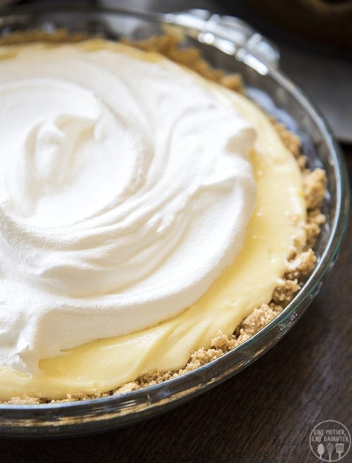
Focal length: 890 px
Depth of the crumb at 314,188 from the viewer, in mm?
396 millimeters, roughly.
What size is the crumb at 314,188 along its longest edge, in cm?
About 1.8 centimeters, I think.
